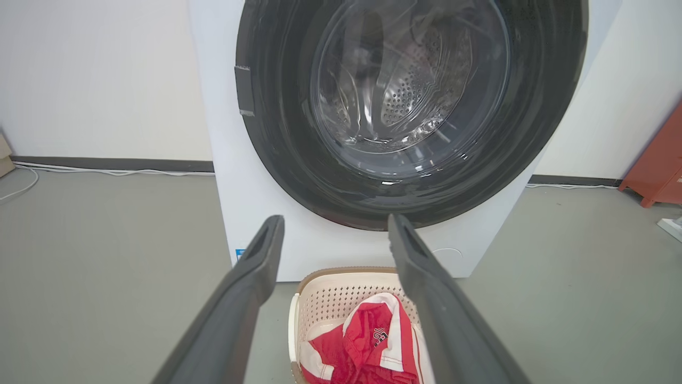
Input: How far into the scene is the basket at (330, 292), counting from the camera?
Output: 54.0 cm, roughly.
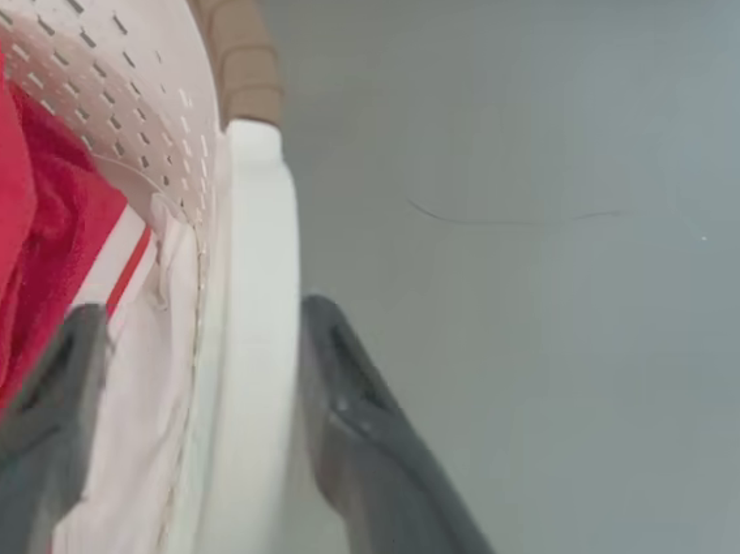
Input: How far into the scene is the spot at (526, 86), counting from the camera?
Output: 25.3 cm, roughly.
